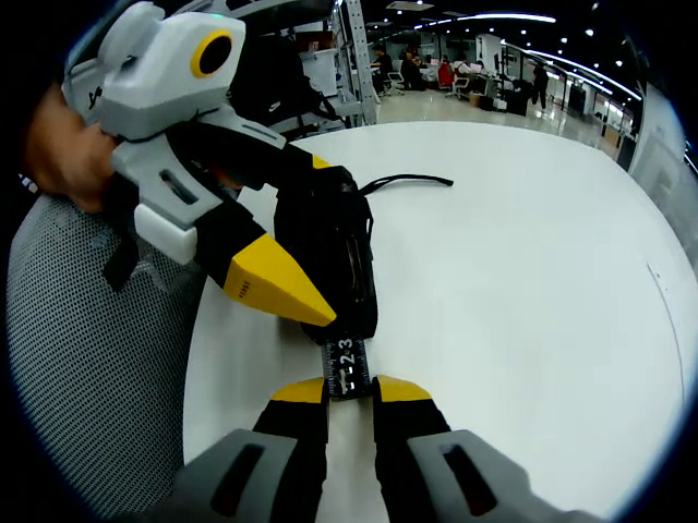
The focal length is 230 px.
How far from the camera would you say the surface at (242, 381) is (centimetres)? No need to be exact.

13 cm.

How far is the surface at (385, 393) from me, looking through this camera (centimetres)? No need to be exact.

9 cm.

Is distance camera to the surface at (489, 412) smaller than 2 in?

No.

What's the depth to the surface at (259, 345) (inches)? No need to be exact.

6 in.

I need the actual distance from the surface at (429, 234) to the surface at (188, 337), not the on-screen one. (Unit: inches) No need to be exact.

9 in.

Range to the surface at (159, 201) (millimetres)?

63 mm.

